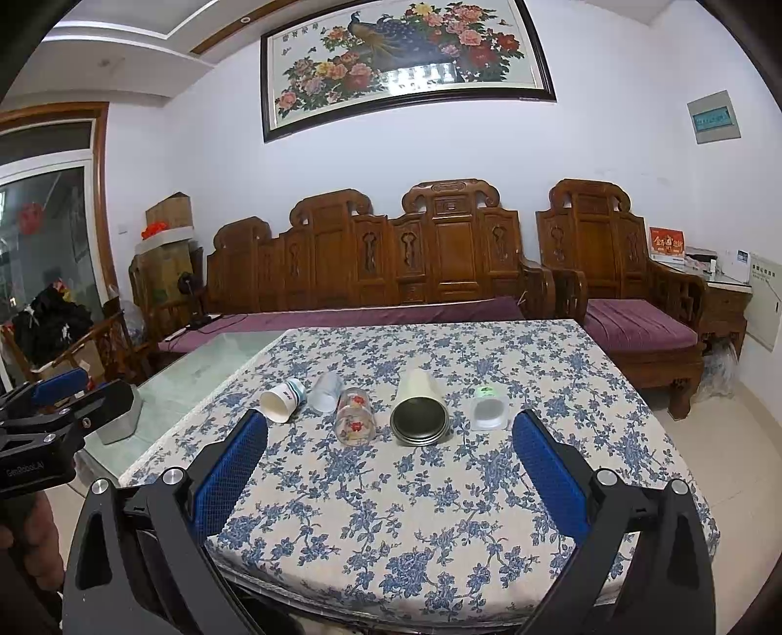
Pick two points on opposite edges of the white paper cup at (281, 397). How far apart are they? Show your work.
Physical span ≈ 6.1 cm
Endpoints: (271, 388), (295, 410)
Span in pixels = √((295 - 271)² + (410 - 388)²) = 33 px
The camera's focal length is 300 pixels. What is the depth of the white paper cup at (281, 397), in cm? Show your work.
Depth = focal length × physical span / span in pixels = 300 × 6.1 / 33 = 55.5 cm
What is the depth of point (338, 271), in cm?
170.6
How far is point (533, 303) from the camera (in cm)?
110.2
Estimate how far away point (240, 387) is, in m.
0.69
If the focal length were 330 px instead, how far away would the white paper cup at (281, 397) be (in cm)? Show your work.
Depth = focal length × physical span / span in pixels = 330 × 6.1 / 33 = 61.0 cm
